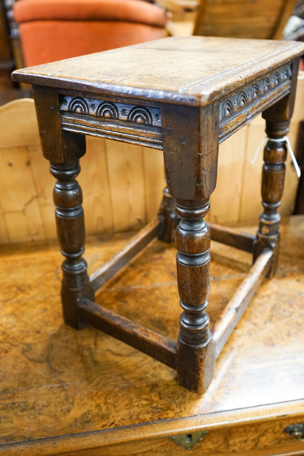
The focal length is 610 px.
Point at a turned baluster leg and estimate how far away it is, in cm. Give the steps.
Position in the image: (193, 230)
Edge pixels: (190, 107), (195, 390)
Apparent span = √((195 − 190)² + (390 − 107)²) = 283 px
Real span ≈ 42.0 cm
Depth = focal length × real span / apparent span = 610 × 42.0 / 283 = 90.5 cm
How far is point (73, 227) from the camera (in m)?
1.095
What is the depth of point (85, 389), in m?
1.059
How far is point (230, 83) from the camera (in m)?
0.852
